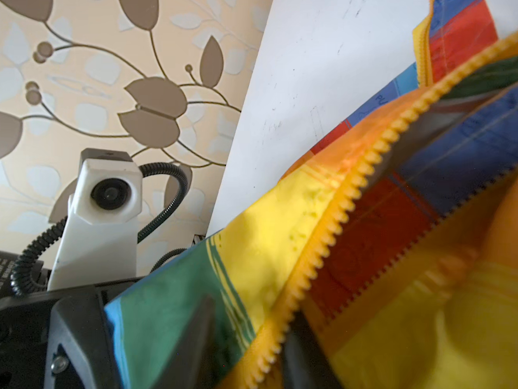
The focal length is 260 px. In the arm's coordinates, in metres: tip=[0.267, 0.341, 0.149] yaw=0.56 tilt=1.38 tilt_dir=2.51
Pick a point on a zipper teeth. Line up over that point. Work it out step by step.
Zipper teeth: at (251, 368)
Spot straight below the gripper: (467, 332)
Offset right in the image ~ 0.020 m, after correcting for the viewing angle (in raw pixels, the point is left of the landing spot)
Offset up in the image ~ -0.017 m
Image right, in the arm's axes = (cos(yaw), sin(yaw)) = (cos(0.56), sin(0.56)) = (0.847, 0.531)
Image up, in the arm's axes = (-sin(yaw), cos(yaw)) = (-0.531, 0.847)
Move = offset right * image right + offset up * image up = 0.020 * (0.847, 0.531) + (-0.017) * (-0.531, 0.847) = (0.026, -0.004) m
Target = tip + move = (0.267, 0.341) + (0.026, -0.004) = (0.293, 0.337) m
Distance to move = sqrt(0.026**2 + (-0.004)**2) = 0.026 m
Already lined up (within 0.02 m)? 0.026 >= 0.02, so no
